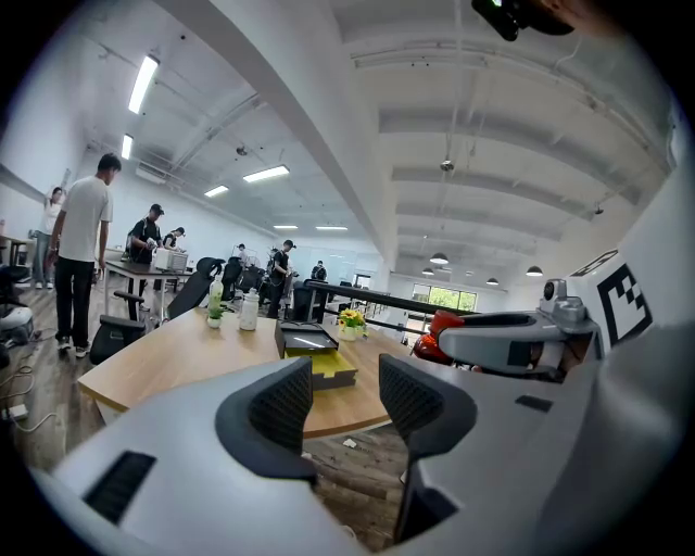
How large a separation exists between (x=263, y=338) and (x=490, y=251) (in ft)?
23.900

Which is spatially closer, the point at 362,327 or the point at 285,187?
the point at 362,327

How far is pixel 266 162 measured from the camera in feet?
10.609

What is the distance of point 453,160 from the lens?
2426 mm

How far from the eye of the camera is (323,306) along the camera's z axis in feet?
5.003

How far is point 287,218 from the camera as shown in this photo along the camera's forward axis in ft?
20.268

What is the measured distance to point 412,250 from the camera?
6.005 meters

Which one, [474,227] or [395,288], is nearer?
[474,227]

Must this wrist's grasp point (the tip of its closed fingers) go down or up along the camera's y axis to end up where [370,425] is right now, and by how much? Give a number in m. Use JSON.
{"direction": "down", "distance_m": 0.298}

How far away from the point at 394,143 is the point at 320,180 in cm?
207.2

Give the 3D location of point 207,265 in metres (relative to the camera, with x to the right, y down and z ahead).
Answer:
(-0.892, -0.080, 0.864)

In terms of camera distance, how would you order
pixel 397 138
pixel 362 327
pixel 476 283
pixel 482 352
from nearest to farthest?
pixel 482 352, pixel 362 327, pixel 397 138, pixel 476 283

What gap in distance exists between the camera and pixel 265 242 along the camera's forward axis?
19.845 feet

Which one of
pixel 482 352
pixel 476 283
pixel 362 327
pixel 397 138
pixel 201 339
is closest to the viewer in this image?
pixel 482 352

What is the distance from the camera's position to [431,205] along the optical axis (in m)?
4.170

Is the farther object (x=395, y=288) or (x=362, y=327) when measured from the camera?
(x=395, y=288)

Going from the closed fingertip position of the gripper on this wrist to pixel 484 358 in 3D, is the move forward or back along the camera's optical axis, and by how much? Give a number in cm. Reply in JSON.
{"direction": "back", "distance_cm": 2.3}

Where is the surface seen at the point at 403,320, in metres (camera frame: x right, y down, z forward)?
(2.692, 2.074, 7.531)

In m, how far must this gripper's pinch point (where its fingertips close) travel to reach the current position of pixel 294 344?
0.485

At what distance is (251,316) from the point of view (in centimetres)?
67.4

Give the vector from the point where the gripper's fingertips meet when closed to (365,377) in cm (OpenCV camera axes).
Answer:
(5.3, 28.4, 39.4)

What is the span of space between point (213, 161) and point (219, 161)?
22.0 cm

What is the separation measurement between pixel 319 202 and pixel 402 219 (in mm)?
2734

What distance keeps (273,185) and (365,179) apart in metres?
3.496

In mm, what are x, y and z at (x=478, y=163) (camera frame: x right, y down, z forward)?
(2579, -2263, 2324)

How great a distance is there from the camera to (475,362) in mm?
93

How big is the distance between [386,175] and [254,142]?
2.874 metres
